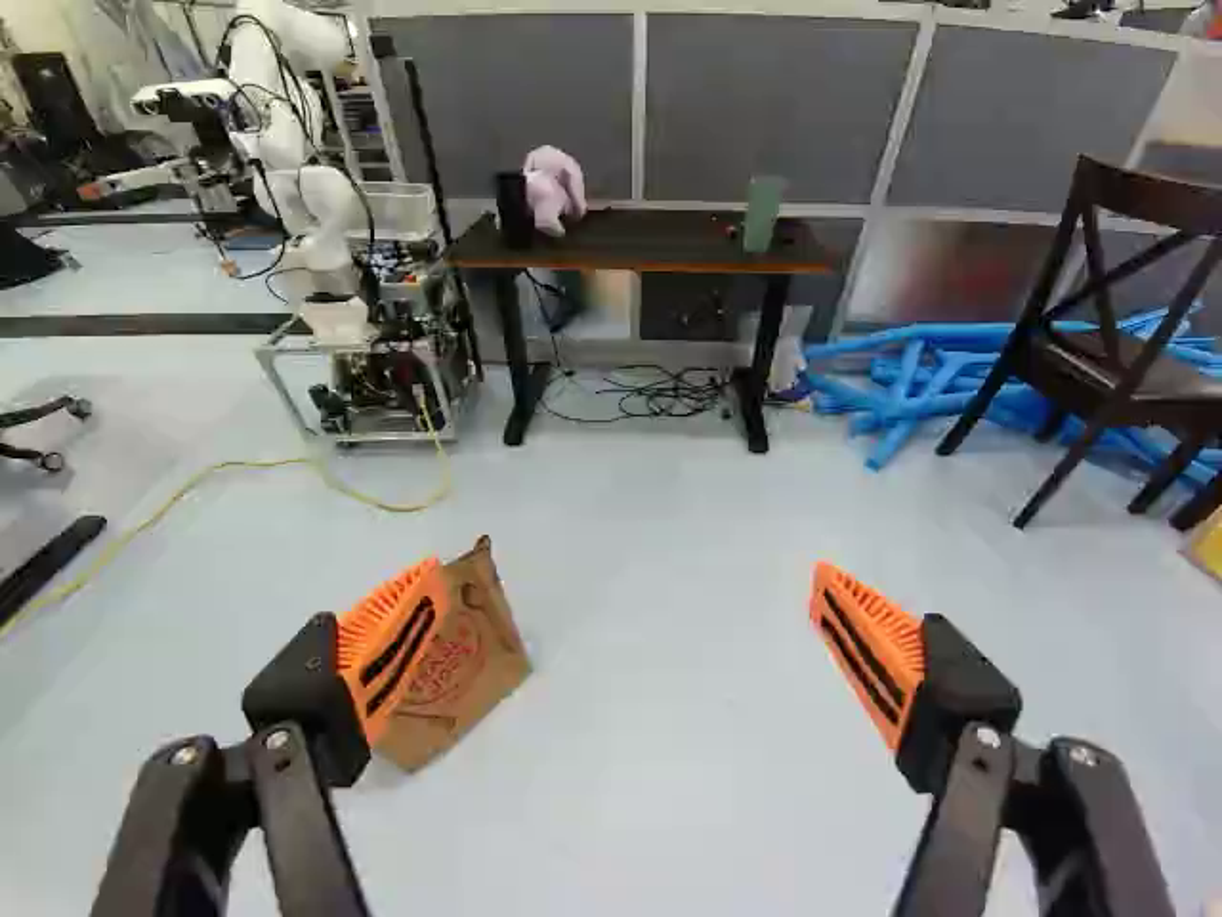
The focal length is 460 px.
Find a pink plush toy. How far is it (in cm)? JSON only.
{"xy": [554, 172], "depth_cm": 133.2}
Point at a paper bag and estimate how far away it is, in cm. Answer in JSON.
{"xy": [472, 667], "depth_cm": 91.7}
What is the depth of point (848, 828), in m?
0.808
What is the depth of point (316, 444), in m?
1.638
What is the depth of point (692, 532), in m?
1.333
